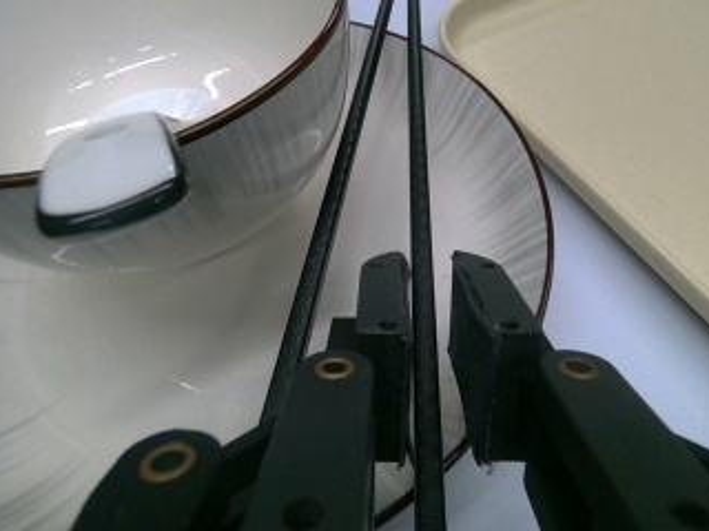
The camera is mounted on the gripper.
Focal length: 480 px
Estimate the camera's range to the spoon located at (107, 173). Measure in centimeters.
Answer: 6.0cm or so.
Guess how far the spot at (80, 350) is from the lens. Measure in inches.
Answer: 5.5in, roughly.
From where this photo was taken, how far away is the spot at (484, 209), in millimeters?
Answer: Its depth is about 144mm.
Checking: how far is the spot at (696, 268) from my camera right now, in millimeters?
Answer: 141mm or so.
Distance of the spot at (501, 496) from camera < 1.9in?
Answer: nope
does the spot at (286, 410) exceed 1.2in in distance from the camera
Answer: yep
